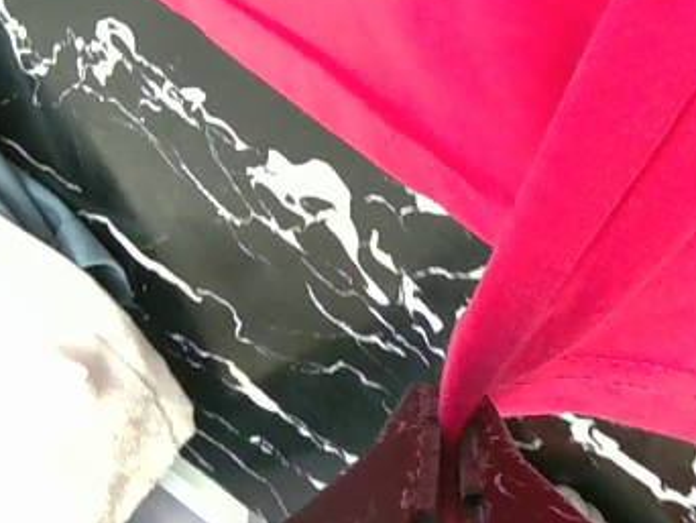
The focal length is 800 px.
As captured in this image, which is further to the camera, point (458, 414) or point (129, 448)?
point (129, 448)

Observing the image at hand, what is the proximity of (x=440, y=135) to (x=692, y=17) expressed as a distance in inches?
2.81

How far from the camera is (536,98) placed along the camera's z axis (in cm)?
16.7

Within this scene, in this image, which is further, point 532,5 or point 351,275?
point 351,275

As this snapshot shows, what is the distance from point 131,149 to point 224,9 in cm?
9.5

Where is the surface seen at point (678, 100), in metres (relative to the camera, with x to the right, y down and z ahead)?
(0.059, -0.029, 0.136)

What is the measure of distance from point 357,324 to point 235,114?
7.7cm

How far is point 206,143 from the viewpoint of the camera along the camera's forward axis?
260mm

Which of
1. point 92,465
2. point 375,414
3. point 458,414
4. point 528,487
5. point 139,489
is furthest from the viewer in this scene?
point 139,489

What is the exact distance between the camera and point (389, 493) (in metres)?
0.092

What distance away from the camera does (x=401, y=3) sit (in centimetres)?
17.6

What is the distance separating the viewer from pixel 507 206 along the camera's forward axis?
18.5 centimetres

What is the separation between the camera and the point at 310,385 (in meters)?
0.308

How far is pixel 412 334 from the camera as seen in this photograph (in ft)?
0.822

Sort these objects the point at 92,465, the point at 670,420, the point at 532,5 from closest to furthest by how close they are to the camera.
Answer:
1. the point at 532,5
2. the point at 670,420
3. the point at 92,465

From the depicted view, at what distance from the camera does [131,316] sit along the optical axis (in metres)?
0.369

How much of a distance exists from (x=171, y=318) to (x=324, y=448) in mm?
84

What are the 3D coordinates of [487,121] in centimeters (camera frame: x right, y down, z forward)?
(3.2, -3.2, 17.8)

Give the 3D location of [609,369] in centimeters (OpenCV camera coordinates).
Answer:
(6.4, 2.6, 18.7)

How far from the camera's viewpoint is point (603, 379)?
0.190m

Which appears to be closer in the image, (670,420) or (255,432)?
(670,420)

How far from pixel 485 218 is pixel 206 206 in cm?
12.1

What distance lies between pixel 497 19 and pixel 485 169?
3.6 cm
